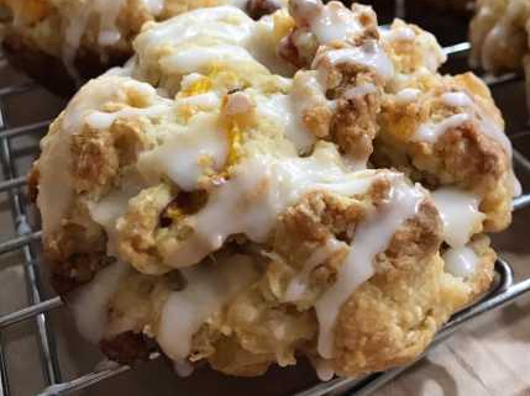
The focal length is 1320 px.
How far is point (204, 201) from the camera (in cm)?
22.0
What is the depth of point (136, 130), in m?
0.227
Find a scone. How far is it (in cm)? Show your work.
Position in the image: (276, 191)
Endpoints: (42, 214), (509, 169)
Span in the image = √((509 − 42)² + (214 − 169)²) = 469 px
Real span ≈ 8.0 cm
Depth = focal length × real span / span in the image = 1320 × 8.0 / 469 = 22.5 cm
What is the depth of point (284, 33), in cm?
25.2
